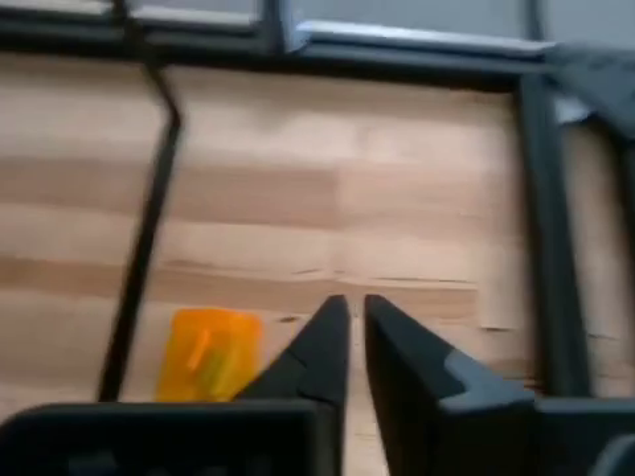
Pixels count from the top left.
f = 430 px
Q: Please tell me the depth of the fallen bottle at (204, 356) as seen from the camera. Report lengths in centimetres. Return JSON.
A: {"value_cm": 20.5}
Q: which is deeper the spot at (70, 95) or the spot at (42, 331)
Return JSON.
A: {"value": "spot at (70, 95)"}
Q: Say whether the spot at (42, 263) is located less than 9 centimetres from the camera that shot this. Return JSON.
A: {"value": false}
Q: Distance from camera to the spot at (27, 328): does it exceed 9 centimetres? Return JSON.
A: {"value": true}
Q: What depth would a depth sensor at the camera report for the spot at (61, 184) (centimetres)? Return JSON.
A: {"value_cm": 23.4}
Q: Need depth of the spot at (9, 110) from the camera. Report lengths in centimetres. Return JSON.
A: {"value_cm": 24.8}
